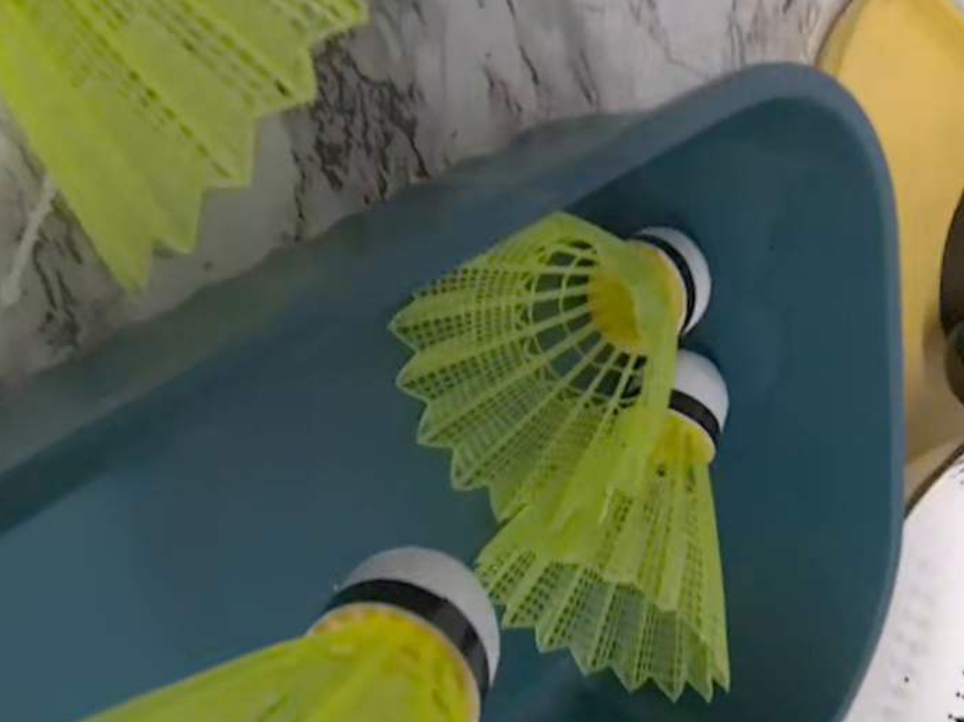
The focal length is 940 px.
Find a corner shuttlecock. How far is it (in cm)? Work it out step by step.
Location: (539, 335)
Edge pixels: (428, 445), (709, 288)
Apparent size = √((709 − 428)² + (445 − 288)²) = 322 px
Actual size ≈ 7.3 cm
Depth = focal length × actual size ÷ apparent size = 940 × 7.3 ÷ 322 = 21.3 cm
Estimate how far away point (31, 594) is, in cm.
16.3
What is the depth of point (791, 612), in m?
0.242
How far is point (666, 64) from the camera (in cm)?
23.5
